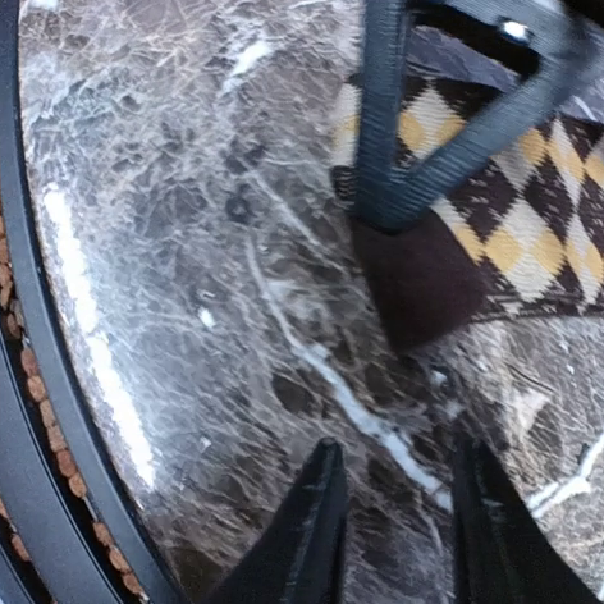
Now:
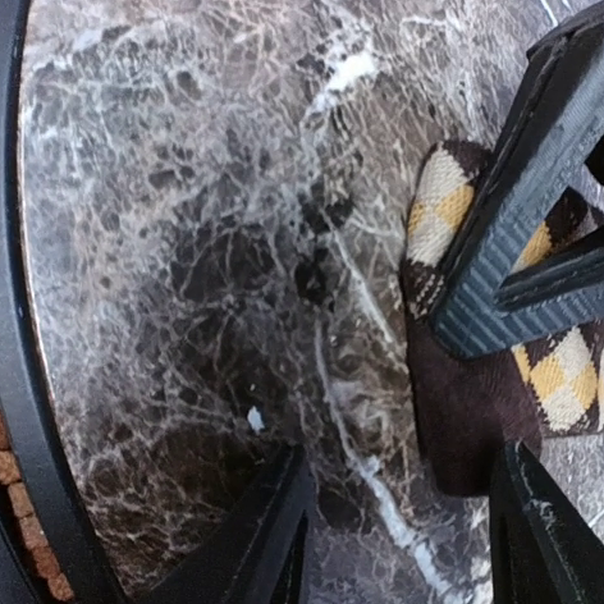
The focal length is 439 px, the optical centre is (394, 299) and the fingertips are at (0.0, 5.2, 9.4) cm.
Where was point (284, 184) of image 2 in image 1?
[208, 148]
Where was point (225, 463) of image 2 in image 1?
[188, 357]
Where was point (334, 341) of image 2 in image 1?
[265, 250]
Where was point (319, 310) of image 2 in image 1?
[248, 229]
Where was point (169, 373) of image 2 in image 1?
[139, 291]
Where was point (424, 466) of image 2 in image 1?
[376, 352]
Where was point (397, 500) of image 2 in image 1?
[352, 387]
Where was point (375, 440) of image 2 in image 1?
[317, 329]
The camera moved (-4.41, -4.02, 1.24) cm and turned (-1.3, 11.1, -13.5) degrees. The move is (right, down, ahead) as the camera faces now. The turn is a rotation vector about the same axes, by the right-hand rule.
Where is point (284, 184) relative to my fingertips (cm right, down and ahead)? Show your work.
Same point in image 1: (208, 148)
Lens distortion: too large to triangulate
Estimated depth ~ 10.5 cm
Right of the camera ~ -2.7 cm
Down from the camera ~ -2.9 cm
From the fingertips = (right, down, depth) - fingertips = (-2.7, -2.9, 10.5) - (0.0, 5.2, 9.4) = (-2.7, -8.1, 1.1) cm
Between the fingers? no
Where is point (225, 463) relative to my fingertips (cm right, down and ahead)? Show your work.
Same point in image 1: (188, 357)
Lens distortion: too large to triangulate
Estimated depth ~ 8.9 cm
Right of the camera ~ -3.8 cm
Down from the camera ~ 3.7 cm
From the fingertips = (right, down, depth) - fingertips = (-3.8, 3.7, 8.9) - (0.0, 5.2, 9.4) = (-3.8, -1.5, -0.5) cm
Between the fingers? maybe
